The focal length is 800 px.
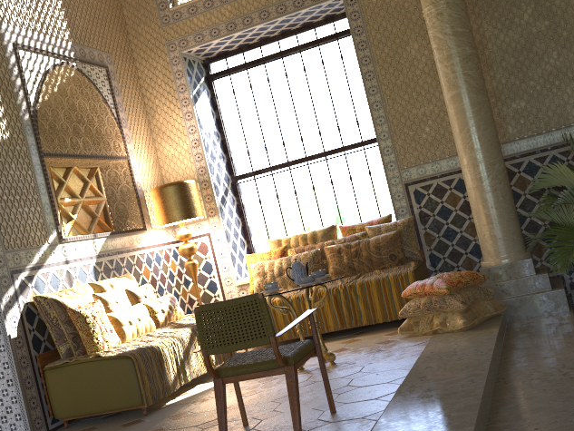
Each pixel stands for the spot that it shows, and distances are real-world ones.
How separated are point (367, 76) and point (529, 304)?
4.19m

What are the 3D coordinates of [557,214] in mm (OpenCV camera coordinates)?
(3510, -6, 10796)

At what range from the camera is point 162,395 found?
905cm

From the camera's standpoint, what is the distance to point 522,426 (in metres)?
6.07

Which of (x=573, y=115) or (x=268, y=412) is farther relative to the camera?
(x=573, y=115)

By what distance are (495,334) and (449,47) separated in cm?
420

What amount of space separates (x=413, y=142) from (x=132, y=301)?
486 cm

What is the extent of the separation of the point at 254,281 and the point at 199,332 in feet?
19.5

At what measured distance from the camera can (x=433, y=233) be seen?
1231 cm

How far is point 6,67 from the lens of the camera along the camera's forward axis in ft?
32.7

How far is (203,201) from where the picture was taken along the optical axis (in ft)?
43.8

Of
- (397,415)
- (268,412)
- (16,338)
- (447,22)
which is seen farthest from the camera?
(447,22)

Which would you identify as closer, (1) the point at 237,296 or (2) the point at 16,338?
(2) the point at 16,338

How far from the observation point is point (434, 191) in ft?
40.3

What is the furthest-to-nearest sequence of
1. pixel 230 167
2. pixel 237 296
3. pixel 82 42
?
pixel 230 167 → pixel 237 296 → pixel 82 42

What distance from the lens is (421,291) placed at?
10133 millimetres

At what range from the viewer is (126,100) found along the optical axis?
42.6ft

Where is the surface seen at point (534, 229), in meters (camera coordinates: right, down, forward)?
(3.55, 0.20, 11.90)

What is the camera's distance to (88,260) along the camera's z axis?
10712mm

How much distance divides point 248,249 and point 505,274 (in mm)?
4775

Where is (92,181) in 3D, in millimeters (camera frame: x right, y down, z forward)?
(-2926, -507, 11941)

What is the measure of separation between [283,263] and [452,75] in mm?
3637
